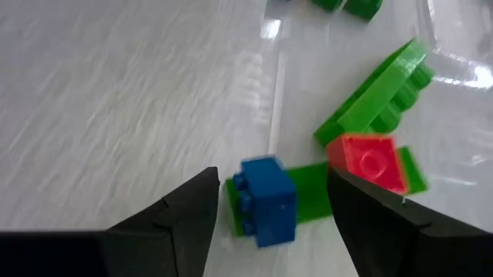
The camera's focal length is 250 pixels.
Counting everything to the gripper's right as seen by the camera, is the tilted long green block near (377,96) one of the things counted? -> Yes
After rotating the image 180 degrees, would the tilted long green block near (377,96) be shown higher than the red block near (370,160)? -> No
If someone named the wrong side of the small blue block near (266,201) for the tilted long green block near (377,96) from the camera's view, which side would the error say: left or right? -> Left
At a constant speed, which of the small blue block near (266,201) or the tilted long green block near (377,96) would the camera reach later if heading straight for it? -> The tilted long green block
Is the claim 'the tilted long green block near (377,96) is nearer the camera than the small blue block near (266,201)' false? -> Yes
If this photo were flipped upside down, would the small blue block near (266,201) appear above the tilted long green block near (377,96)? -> Yes
